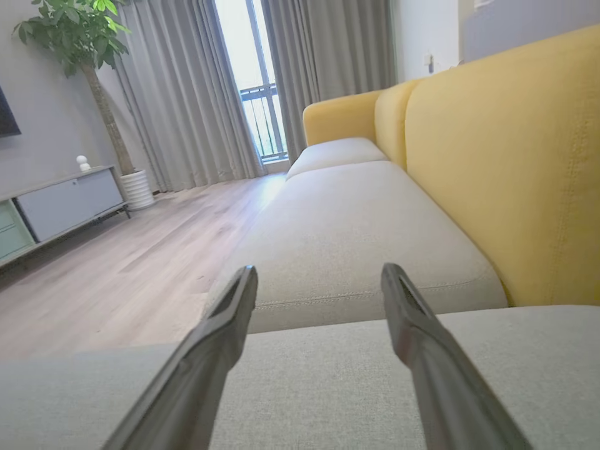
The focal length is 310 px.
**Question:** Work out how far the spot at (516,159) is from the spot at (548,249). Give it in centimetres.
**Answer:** 14.7 centimetres

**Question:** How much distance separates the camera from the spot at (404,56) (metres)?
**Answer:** 2.691 metres

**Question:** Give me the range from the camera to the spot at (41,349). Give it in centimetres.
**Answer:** 114.4 centimetres

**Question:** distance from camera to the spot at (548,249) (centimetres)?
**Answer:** 42.5 centimetres

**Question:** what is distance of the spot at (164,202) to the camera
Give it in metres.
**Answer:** 3.347 metres

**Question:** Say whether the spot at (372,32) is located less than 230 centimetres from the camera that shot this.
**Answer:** no

